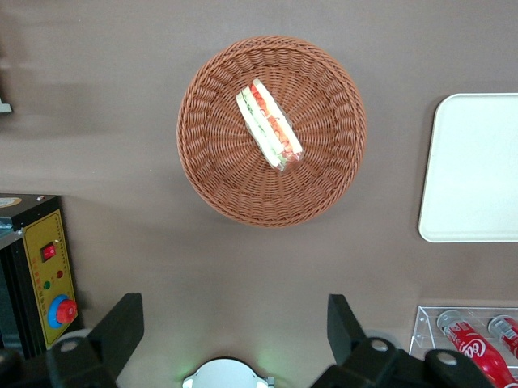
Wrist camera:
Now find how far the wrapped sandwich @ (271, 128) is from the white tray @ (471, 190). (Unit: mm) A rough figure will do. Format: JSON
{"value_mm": 396}
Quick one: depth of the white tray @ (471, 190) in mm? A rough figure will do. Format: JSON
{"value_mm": 564}
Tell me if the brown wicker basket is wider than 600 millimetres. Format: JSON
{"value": false}
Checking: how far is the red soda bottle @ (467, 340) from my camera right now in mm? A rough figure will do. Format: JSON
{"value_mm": 568}
